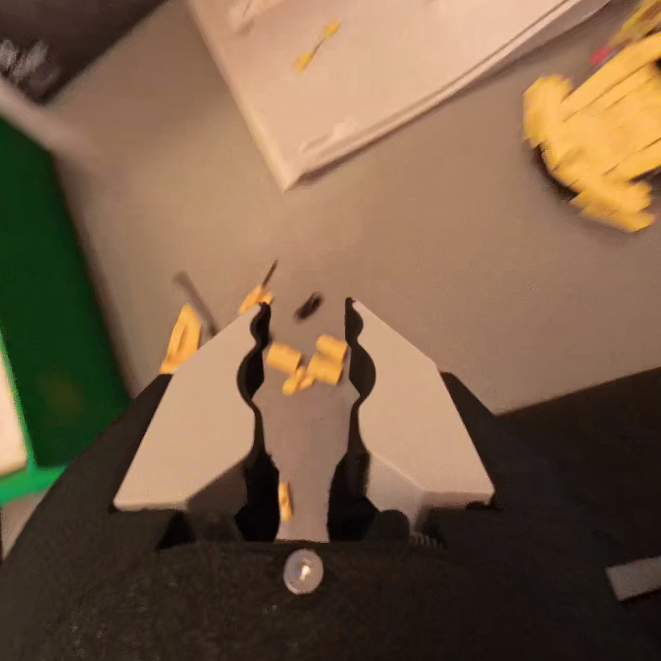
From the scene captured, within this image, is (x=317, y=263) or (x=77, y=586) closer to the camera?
(x=77, y=586)

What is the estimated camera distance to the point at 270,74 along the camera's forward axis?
268 millimetres

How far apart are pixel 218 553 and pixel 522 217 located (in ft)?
0.908

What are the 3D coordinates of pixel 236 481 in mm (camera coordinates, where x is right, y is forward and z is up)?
(-19, 67, -31)

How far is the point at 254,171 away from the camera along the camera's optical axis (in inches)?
10.62

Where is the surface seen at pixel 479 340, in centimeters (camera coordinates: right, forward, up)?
(10.5, 24.9, -0.8)

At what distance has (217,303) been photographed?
0.875 ft

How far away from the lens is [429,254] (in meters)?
0.255

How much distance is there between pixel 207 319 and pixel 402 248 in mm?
159

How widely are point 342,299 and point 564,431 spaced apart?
0.168 metres

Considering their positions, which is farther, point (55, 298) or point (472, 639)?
point (55, 298)

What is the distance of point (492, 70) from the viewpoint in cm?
25.5

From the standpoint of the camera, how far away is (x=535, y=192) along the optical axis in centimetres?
25.1

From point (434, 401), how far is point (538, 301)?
0.203 metres

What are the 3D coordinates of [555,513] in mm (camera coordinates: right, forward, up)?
(40, 63, -33)

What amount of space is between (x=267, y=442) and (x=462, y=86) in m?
0.299

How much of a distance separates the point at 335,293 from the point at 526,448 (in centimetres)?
19.6

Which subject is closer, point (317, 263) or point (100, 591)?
point (100, 591)

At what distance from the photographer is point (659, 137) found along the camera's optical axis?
20.8 centimetres

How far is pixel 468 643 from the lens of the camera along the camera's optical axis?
43mm

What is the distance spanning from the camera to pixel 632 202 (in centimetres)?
21.5

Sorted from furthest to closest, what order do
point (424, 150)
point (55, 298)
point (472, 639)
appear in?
1. point (424, 150)
2. point (55, 298)
3. point (472, 639)

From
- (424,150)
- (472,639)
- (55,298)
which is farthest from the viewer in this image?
(424,150)
